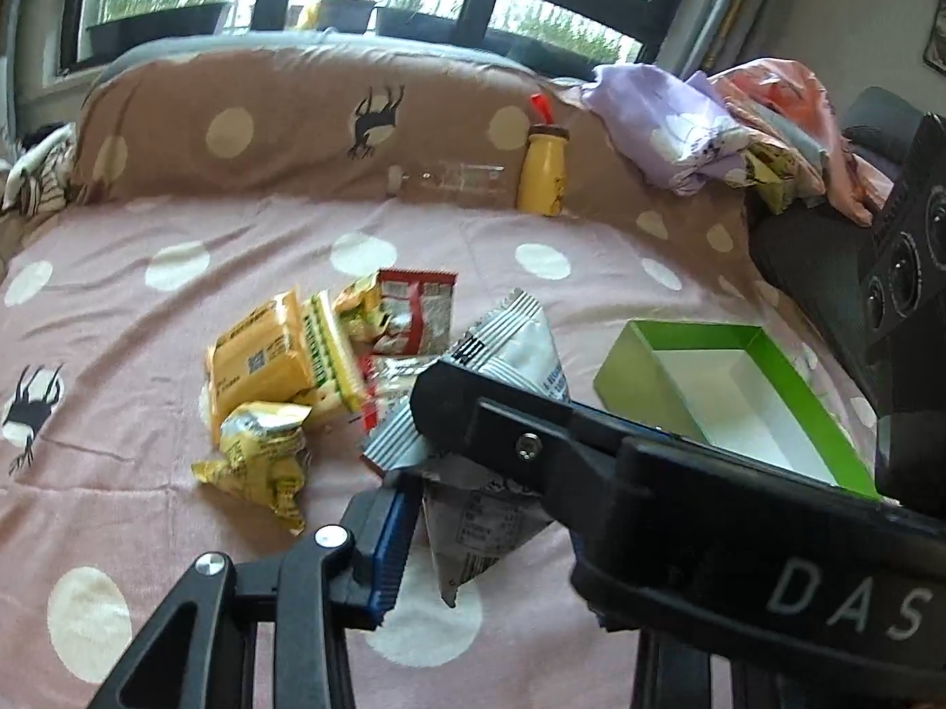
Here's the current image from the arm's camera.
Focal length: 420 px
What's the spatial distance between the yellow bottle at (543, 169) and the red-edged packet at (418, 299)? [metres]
0.366 m
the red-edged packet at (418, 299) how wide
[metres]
0.053 m
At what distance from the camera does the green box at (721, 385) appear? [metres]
0.411 m
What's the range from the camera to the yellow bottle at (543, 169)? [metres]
0.574 m
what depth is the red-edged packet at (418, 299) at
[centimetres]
31.9 cm
